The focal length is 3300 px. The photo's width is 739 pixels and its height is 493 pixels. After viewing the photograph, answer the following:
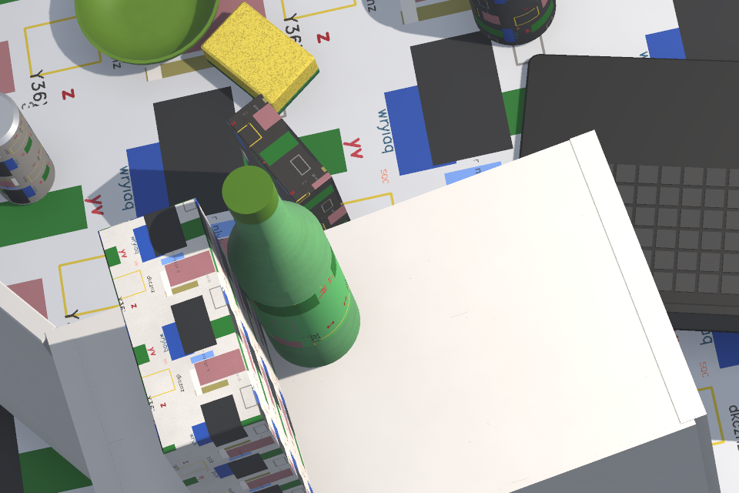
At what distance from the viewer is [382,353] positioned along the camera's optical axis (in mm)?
2094

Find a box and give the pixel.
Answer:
(202, 356)

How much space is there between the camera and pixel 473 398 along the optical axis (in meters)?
2.075

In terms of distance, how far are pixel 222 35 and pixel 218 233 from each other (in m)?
0.175

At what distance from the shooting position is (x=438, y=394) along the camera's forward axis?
2.079m

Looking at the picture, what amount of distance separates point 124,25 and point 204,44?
0.295 feet

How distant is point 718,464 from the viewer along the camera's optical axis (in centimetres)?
269.7

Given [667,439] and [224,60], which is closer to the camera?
[667,439]

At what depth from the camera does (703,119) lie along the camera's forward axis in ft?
9.165

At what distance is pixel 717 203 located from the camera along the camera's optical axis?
9.067 feet

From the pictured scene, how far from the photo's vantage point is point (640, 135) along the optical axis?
9.176 feet

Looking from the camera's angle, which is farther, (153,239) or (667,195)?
(667,195)

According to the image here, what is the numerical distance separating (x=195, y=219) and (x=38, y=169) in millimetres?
921

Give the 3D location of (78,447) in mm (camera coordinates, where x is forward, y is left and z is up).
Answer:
(2598, 229, -158)

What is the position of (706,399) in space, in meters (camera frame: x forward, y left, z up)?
(2.718, -0.277, -0.126)

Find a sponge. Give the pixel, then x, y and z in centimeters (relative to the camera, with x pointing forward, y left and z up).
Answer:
(260, 58), at (285.4, 9.4, 16.3)

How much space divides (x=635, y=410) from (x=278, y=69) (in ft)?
2.843

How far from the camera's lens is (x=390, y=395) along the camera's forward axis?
208.4 centimetres

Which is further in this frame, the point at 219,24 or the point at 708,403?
the point at 219,24
